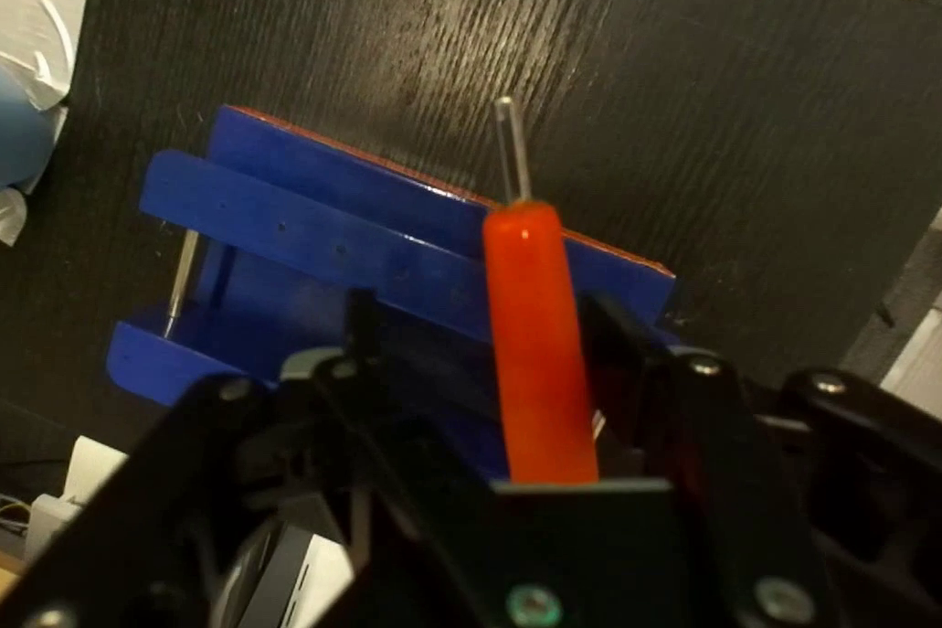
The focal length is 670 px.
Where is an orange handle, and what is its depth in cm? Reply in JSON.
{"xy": [545, 401], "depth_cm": 15.3}
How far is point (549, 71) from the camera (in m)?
0.26
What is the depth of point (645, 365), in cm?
13.1
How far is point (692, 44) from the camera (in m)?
0.25
